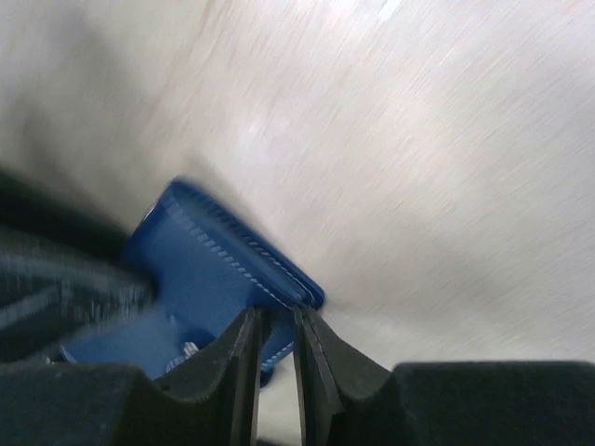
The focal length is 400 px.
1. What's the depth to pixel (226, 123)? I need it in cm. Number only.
14.1
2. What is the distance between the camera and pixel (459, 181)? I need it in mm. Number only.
125
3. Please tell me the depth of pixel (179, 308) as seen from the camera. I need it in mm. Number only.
157
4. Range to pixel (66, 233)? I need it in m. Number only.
0.152
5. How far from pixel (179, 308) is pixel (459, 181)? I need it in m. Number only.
0.111
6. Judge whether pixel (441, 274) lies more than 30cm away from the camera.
no
